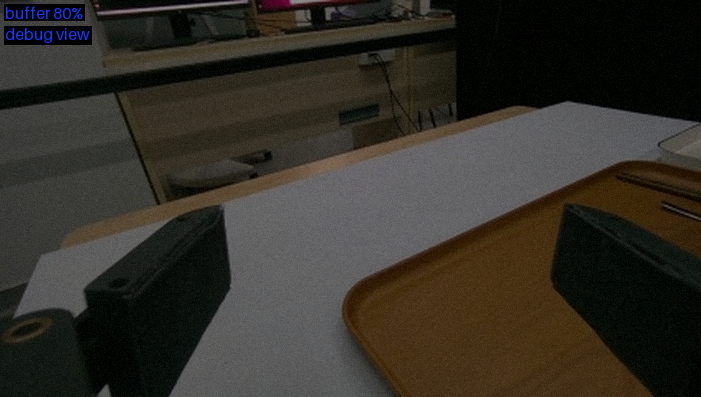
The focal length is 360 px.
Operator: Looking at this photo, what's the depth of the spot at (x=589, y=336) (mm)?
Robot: 205
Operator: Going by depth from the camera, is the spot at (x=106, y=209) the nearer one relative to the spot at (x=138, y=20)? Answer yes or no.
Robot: yes
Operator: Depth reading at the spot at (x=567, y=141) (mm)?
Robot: 480
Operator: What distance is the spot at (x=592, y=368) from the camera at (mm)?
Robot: 187
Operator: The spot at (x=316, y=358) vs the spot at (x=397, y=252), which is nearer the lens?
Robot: spot at (x=316, y=358)
